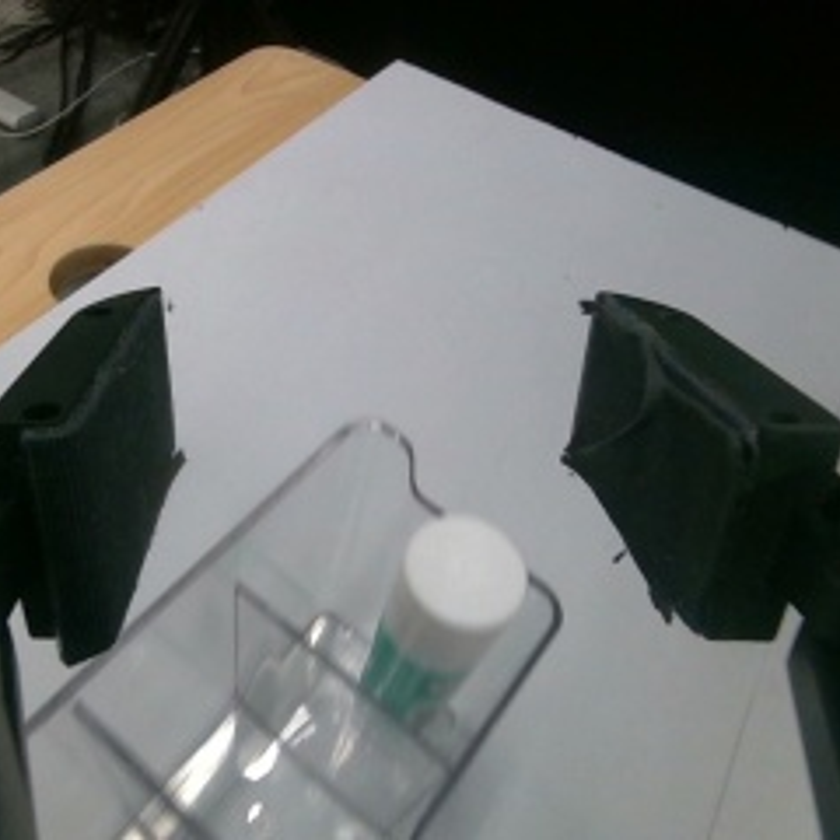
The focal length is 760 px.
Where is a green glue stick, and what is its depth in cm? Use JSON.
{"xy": [456, 596], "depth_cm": 15.1}
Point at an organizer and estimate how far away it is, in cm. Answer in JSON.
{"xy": [281, 754], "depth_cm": 22.1}
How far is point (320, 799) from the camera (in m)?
0.215
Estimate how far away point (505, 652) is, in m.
0.175
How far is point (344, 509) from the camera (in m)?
0.229
